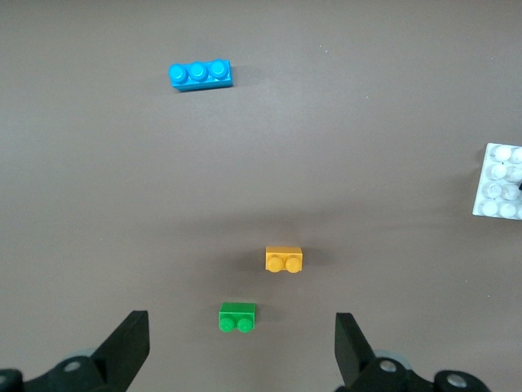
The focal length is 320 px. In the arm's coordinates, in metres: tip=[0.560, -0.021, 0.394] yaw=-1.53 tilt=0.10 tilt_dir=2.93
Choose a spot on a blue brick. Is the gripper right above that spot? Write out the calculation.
Blue brick: pixel (198, 75)
Spot straight below the gripper: (263, 193)
Offset right in the picture: about -0.096 m
Offset up in the picture: about 0.194 m
Picture right, in the arm's axes = (cos(yaw), sin(yaw)) = (cos(-1.53), sin(-1.53)) = (0.041, -0.999)
Picture up, in the arm's axes = (-sin(yaw), cos(yaw)) = (0.999, 0.041)
Move = offset right * picture right + offset up * picture up = -0.096 * (0.041, -0.999) + 0.194 * (0.999, 0.041) = (0.190, 0.104) m
Target = tip + move = (0.560, -0.021) + (0.190, 0.104) = (0.750, 0.083) m
Distance to move = sqrt(0.190^2 + 0.104^2) = 0.217 m
Lined up (within 0.02 m)? 0.217 >= 0.02, so no
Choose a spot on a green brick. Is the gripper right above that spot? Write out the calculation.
Green brick: pixel (236, 314)
Spot straight below the gripper: (263, 193)
Offset right in the picture: about -0.051 m
Offset up in the picture: about -0.211 m
Picture right, in the arm's axes = (cos(yaw), sin(yaw)) = (cos(-1.53), sin(-1.53)) = (0.041, -0.999)
Picture up, in the arm's axes = (-sin(yaw), cos(yaw)) = (0.999, 0.041)
Move = offset right * picture right + offset up * picture up = -0.051 * (0.041, -0.999) + (-0.211) * (0.999, 0.041) = (-0.213, 0.042) m
Target = tip + move = (0.560, -0.021) + (-0.213, 0.042) = (0.347, 0.021) m
Distance to move = sqrt((-0.213)^2 + 0.042^2) = 0.217 m
Lined up (within 0.02 m)? 0.217 >= 0.02, so no
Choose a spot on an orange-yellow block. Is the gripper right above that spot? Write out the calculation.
Orange-yellow block: pixel (281, 257)
Spot straight below the gripper: (263, 193)
Offset right in the picture: about 0.030 m
Offset up in the picture: about -0.105 m
Picture right, in the arm's axes = (cos(yaw), sin(yaw)) = (cos(-1.53), sin(-1.53)) = (0.041, -0.999)
Picture up, in the arm's axes = (-sin(yaw), cos(yaw)) = (0.999, 0.041)
Move = offset right * picture right + offset up * picture up = 0.030 * (0.041, -0.999) + (-0.105) * (0.999, 0.041) = (-0.104, -0.034) m
Target = tip + move = (0.560, -0.021) + (-0.104, -0.034) = (0.456, -0.055) m
Distance to move = sqrt((-0.104)^2 + (-0.034)^2) = 0.109 m
Lined up (within 0.02 m)? 0.109 >= 0.02, so no
